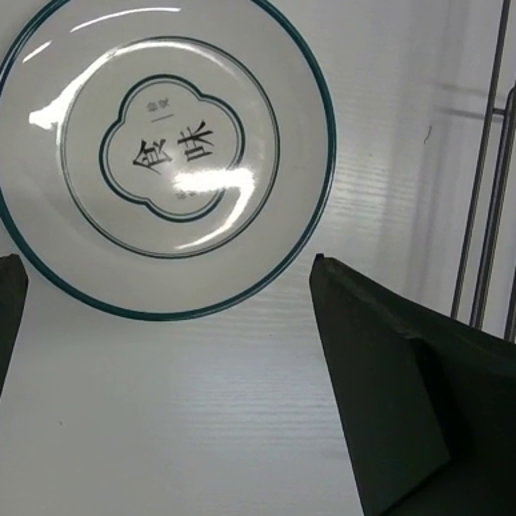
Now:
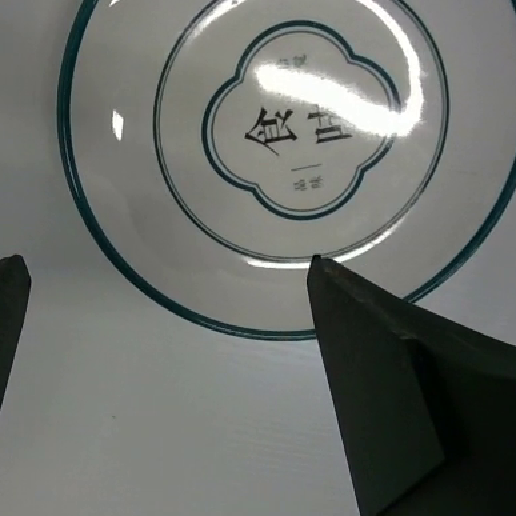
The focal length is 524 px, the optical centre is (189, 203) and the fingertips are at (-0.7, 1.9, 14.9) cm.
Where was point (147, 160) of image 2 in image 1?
[60, 191]
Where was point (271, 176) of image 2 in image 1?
[158, 191]
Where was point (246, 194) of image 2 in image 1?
[141, 207]
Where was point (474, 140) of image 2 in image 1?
[299, 145]
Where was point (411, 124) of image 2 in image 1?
[253, 140]
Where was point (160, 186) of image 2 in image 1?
[73, 209]
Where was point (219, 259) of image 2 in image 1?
[128, 262]
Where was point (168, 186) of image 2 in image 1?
[80, 209]
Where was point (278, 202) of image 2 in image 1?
[166, 210]
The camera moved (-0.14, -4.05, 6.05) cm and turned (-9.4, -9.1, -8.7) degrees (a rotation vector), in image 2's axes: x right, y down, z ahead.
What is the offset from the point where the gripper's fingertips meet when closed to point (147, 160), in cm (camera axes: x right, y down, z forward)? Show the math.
Same point in image 1: (60, 191)
Lens distortion: small
Corrected for the turn = (60, 191) rotated by (9.4, 9.1, 8.7) degrees = (154, 92)
Shift in y = 92 − 160 = -68 px
Pixels from centre = 92 − 203 = -111 px
Depth = (focal length × move down − pixels from centre × move ahead) ÷ shift = (524 × (-4.05) − (-111) × 6.05) ÷ (-68) = (-2122.2 − (-671.55)) ÷ (-68) = -1450.65 ÷ (-68) = 21.3 cm
Right of the camera = (x − centre x) × depth ÷ focal length = (147 − 189) × 21.3 ÷ 524 = -1.7 cm
Down from the camera = (y − centre y) × depth ÷ focal length = (160 − 203) × 21.3 ÷ 524 = -1.7 cm
From the fingertips = (right, down, depth) − fingertips = (-1.7, -1.7, 21.3) − (-0.7, 1.9, 14.9) = (-1.0, -3.6, 6.4) cm
If I closed now, would that point be between the fingertips? no
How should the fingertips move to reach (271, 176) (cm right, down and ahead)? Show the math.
Same point in image 1: (158, 191)
Lens distortion: small
Corrected for the turn = (158, 191) rotated by (9.4, 9.1, 8.7) degrees = (250, 106)
Shift in y = 106 − 176 = -70 px
Pixels from centre = 106 − 203 = -97 px
Depth = (focal length × move down − pixels from centre × move ahead) ÷ shift = (524 × (-4.05) − (-97) × 6.05) ÷ (-70) = (-2122.2 − (-586.85)) ÷ (-70) = -1535.35 ÷ (-70) = 21.9 cm
Right of the camera = (x − centre x) × depth ÷ focal length = (271 − 189) × 21.9 ÷ 524 = 3.4 cm
Down from the camera = (y − centre y) × depth ÷ focal length = (176 − 203) × 21.9 ÷ 524 = -1.1 cm
From the fingertips = (right, down, depth) − fingertips = (3.4, -1.1, 21.9) − (-0.7, 1.9, 14.9) = (4.1, -3.0, 7.0) cm
If I closed now, would that point be between the fingertips? no
